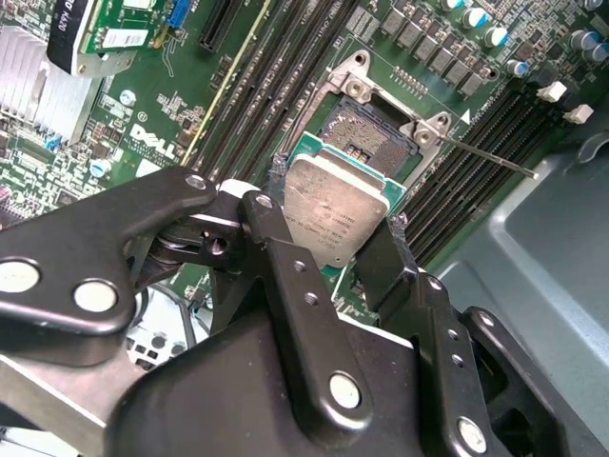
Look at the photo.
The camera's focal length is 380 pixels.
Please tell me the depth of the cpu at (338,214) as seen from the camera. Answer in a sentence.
It's 148 mm away.

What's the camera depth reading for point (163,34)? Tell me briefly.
Approximately 177 mm.

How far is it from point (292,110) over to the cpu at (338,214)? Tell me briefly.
Close to 80 mm.

